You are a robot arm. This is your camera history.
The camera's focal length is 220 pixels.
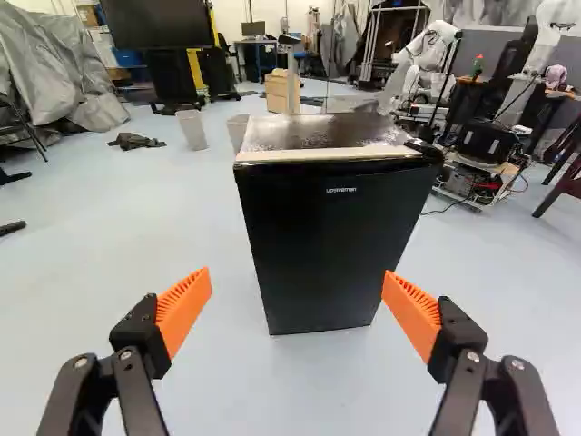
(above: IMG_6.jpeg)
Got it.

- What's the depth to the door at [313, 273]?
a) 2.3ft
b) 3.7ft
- a
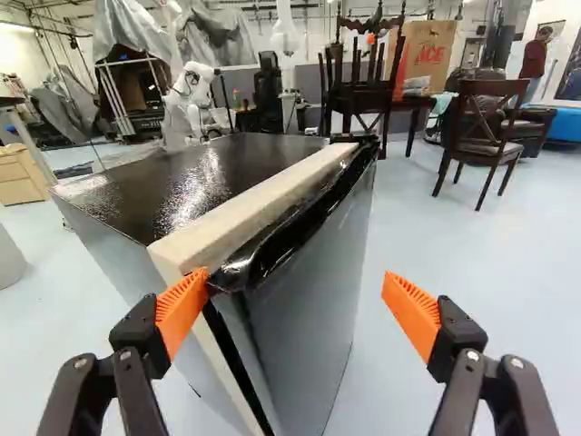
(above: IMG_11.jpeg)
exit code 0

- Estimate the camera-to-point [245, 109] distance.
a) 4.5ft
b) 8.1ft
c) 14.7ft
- b
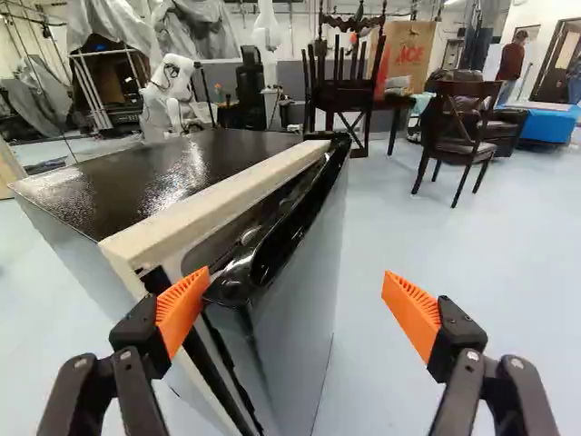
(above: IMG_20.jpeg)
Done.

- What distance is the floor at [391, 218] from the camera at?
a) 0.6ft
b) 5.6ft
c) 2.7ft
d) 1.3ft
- b
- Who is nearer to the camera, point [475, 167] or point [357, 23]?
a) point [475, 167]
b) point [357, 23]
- b
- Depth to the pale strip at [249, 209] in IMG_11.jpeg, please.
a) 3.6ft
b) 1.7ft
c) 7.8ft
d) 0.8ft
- d
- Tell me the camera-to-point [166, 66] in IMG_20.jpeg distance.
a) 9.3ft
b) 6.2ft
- b
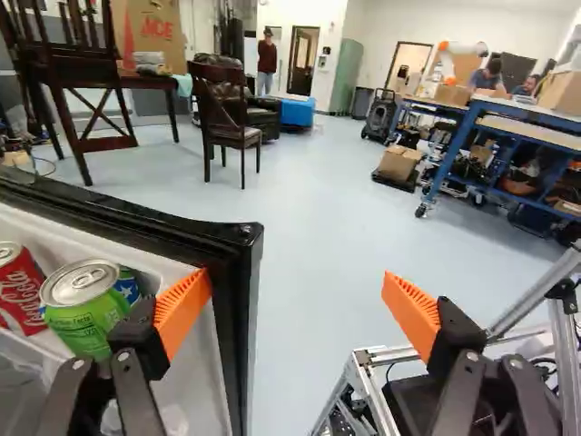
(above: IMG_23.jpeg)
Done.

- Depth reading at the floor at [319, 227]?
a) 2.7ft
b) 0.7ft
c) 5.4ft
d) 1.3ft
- c
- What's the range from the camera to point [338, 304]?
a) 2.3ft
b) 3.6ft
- b
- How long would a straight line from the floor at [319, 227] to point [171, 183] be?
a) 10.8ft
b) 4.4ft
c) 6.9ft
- b
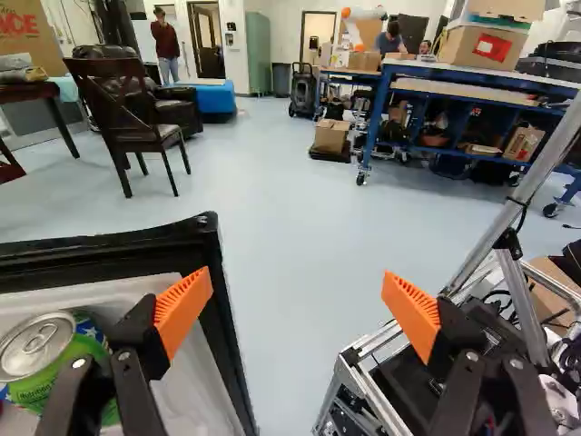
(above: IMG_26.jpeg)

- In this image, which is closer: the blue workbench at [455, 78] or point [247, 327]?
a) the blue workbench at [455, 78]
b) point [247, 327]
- b
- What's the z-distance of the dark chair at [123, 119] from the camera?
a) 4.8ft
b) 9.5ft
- a
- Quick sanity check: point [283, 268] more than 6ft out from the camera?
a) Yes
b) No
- b
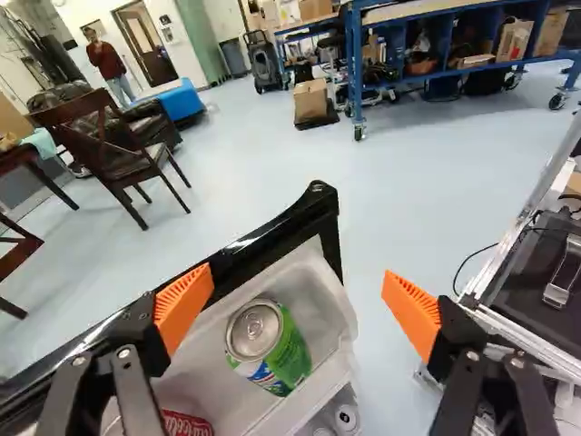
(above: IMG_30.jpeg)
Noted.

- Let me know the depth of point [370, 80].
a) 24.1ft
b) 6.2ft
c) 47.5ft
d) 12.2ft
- b
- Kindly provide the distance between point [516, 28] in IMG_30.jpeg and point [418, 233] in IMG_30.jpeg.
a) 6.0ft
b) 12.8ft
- a
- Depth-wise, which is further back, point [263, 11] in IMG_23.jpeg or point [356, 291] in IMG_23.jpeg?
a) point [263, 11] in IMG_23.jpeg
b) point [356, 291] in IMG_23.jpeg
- a
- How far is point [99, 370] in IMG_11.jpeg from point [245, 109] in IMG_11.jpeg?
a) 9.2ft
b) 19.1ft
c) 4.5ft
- a
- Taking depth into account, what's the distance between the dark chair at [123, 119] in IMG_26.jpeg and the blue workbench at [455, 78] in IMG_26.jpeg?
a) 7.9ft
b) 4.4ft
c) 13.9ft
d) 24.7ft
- a
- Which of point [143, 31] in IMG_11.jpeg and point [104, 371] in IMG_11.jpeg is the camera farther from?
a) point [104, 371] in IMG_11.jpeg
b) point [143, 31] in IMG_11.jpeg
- b
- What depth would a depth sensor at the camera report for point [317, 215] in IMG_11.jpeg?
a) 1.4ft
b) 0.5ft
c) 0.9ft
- c
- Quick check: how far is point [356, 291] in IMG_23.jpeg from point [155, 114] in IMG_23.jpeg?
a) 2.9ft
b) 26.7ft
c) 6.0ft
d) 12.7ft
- d
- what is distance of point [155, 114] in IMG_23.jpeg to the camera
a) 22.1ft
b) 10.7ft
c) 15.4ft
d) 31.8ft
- b
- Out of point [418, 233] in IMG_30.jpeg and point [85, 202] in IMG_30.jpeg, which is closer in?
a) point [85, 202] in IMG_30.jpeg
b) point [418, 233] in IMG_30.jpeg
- b
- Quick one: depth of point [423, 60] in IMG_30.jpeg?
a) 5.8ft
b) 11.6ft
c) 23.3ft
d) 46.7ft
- a
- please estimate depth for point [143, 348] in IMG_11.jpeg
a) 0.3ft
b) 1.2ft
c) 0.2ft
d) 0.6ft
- a
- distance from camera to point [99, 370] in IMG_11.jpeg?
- 0.3ft
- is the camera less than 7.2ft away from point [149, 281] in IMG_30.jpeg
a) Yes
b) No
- a
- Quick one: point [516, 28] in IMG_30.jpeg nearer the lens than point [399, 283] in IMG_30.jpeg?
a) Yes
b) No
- b
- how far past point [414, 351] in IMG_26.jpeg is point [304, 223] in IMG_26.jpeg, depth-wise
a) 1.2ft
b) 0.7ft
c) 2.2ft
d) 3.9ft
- d
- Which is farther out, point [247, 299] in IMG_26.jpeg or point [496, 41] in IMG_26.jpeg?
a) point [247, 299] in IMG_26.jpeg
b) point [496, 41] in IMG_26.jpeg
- b
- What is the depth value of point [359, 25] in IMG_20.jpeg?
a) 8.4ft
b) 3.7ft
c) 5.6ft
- c
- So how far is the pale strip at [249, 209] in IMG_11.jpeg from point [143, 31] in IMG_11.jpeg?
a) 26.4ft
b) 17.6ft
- b
